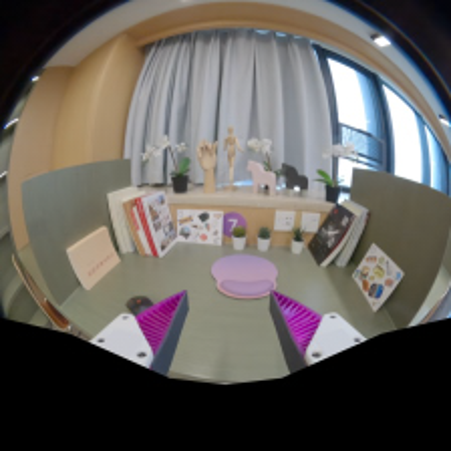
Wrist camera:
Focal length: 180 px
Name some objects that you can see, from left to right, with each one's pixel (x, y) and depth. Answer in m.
- book: [93, 256]; 0.485 m
- book: [115, 200]; 0.603 m
- book: [133, 224]; 0.629 m
- book: [160, 230]; 0.681 m
- white orchid plant: [182, 168]; 0.805 m
- sticker sheet: [194, 226]; 0.786 m
- wooden mannequin figure: [206, 152]; 0.733 m
- wooden mannequin figure: [230, 143]; 0.816 m
- purple round sign: [232, 220]; 0.768 m
- purple mouse pad: [238, 274]; 0.575 m
- small potted plant: [238, 236]; 0.737 m
- pink horse figurine: [260, 176]; 0.768 m
- white orchid plant: [260, 145]; 0.780 m
- small potted plant: [264, 234]; 0.718 m
- black horse figurine: [288, 172]; 0.728 m
- small potted plant: [296, 234]; 0.699 m
- book: [333, 232]; 0.608 m
- white orchid plant: [347, 149]; 0.546 m
- book: [361, 214]; 0.503 m

